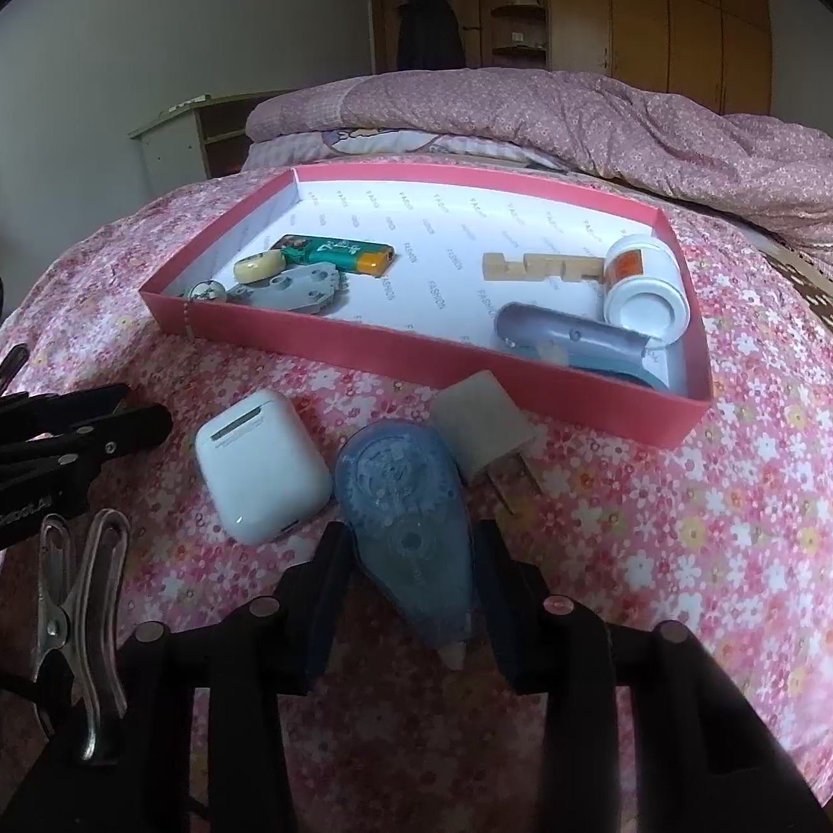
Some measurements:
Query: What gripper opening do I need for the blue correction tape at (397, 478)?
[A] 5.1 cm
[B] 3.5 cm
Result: B
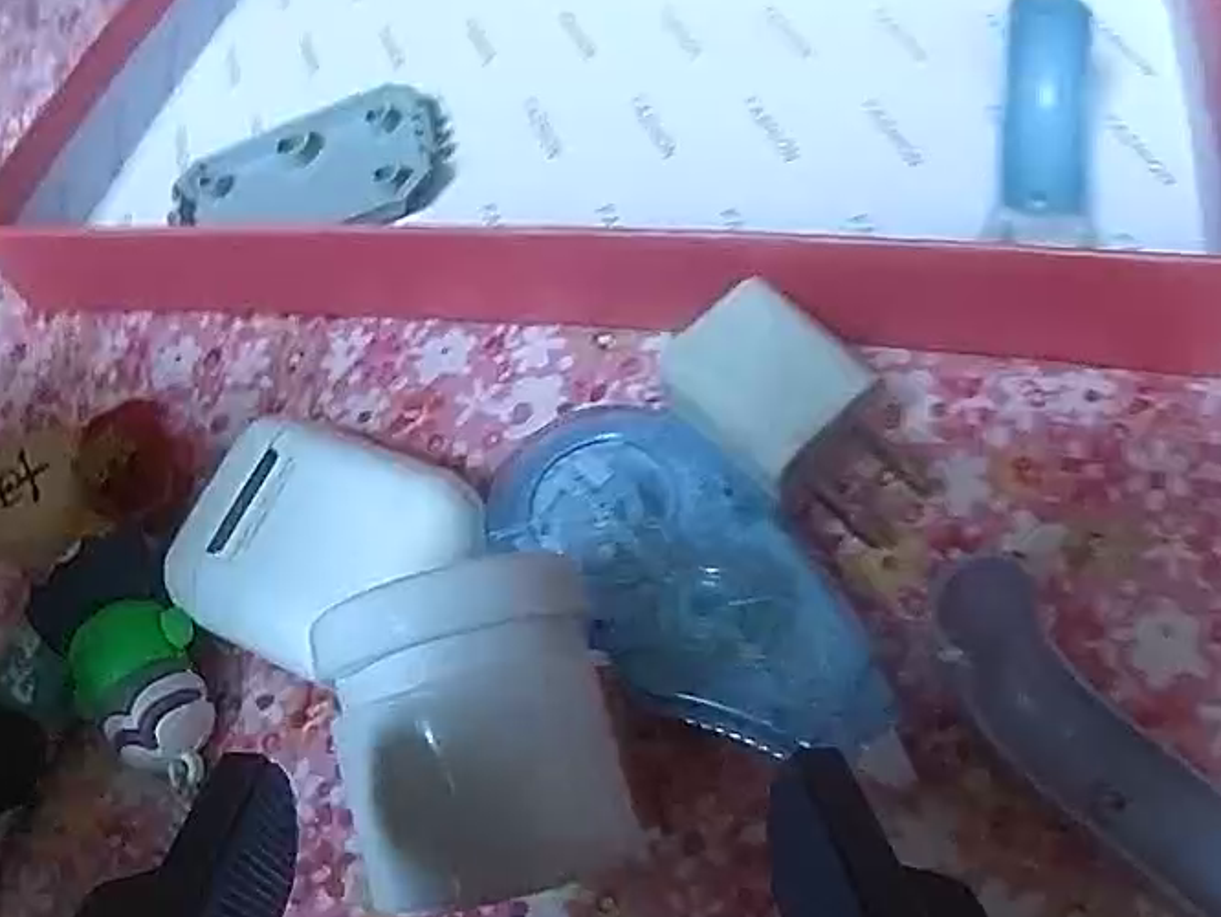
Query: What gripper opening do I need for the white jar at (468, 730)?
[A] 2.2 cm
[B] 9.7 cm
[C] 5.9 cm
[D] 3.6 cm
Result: D
